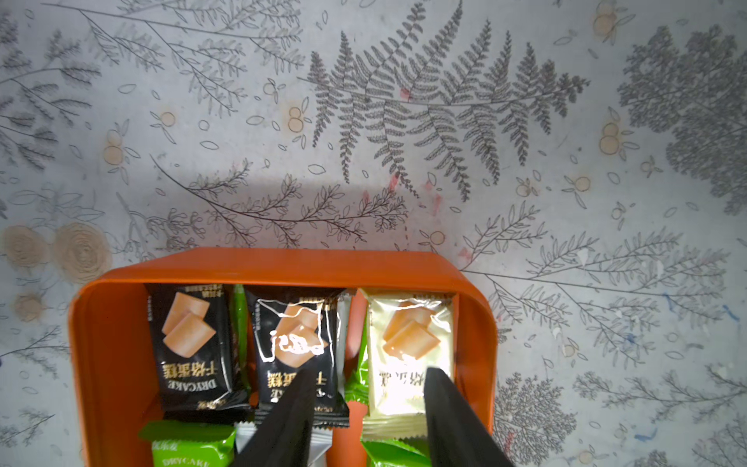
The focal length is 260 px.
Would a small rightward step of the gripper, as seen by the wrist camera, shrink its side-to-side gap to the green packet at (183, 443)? No.
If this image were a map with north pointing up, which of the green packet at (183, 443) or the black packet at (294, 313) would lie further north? The black packet.
